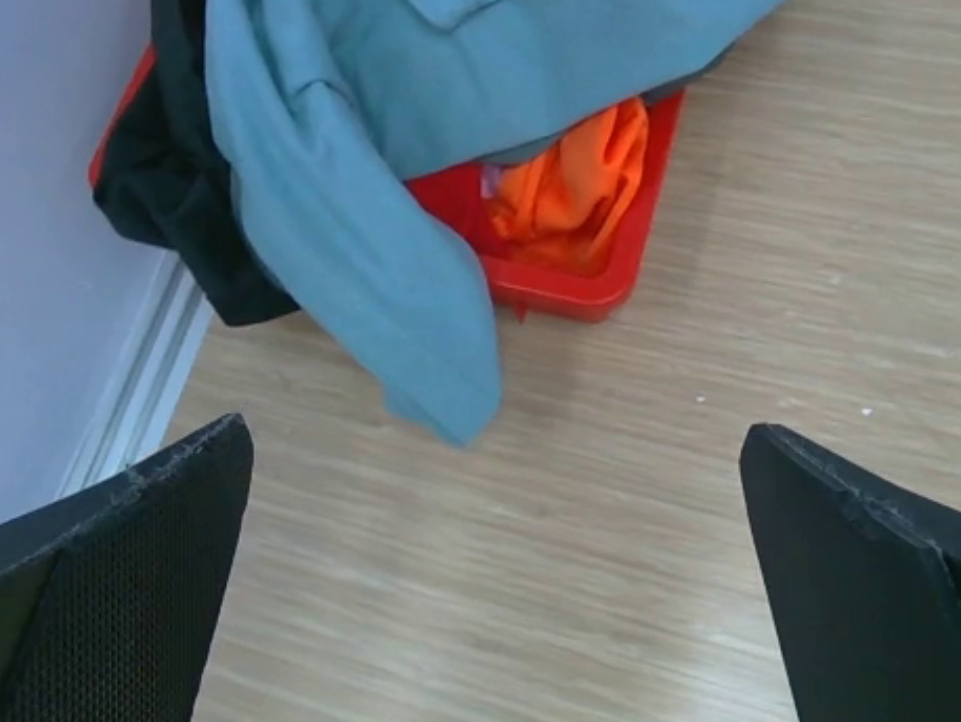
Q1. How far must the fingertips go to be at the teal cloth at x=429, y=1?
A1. 10.2 inches

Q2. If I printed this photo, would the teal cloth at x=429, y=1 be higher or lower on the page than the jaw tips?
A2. higher

